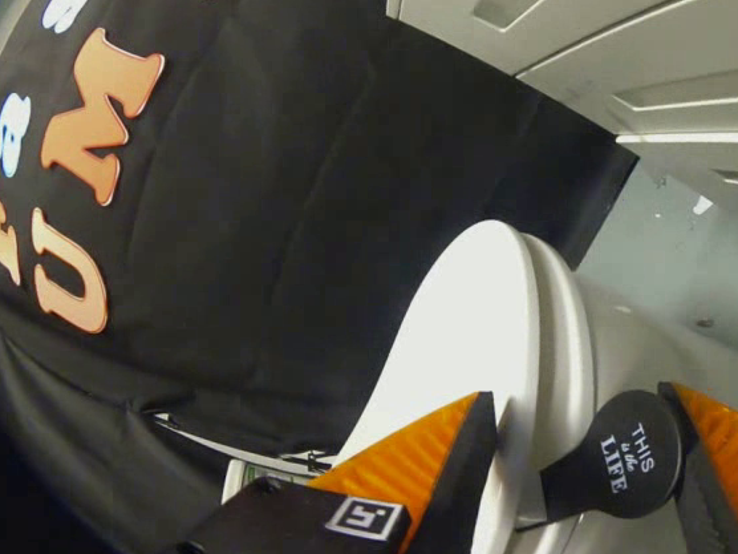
Q: Can you tell how far the point at <325, 145> is from the camera (centimetres)? Use a full sentence.
A: The depth of the point at <325, 145> is 95.2 cm.
Q: Can you tell how far the point at <287, 222> is from the camera (centimetres)? Use a full sentence.
A: The depth of the point at <287, 222> is 104.8 cm.
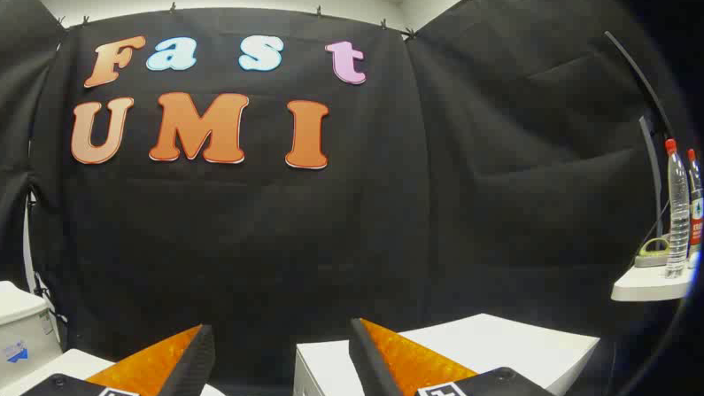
Q: Can you tell how far the point at <146, 97> is from the camera (centimetres)? Use a full sentence.
A: The depth of the point at <146, 97> is 90.9 cm.
Q: Can you tell how far the point at <510, 233> is from the camera (centimetres)? Use a full sentence.
A: The depth of the point at <510, 233> is 87.9 cm.
